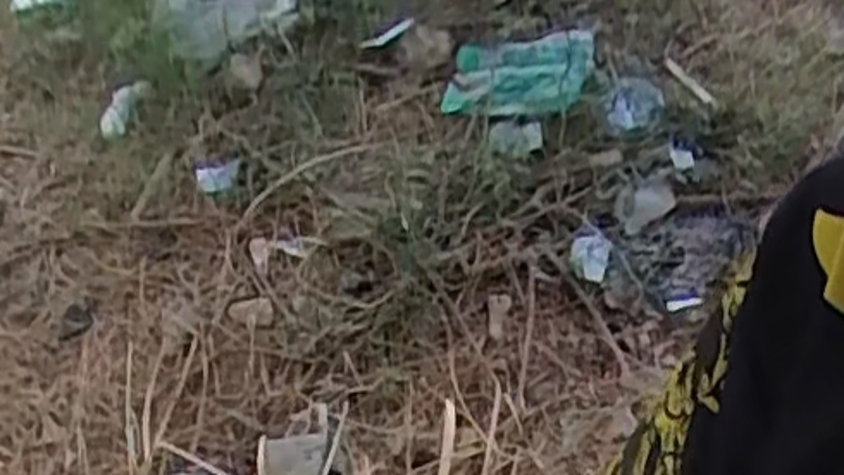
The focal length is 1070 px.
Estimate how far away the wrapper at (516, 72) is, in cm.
122.1
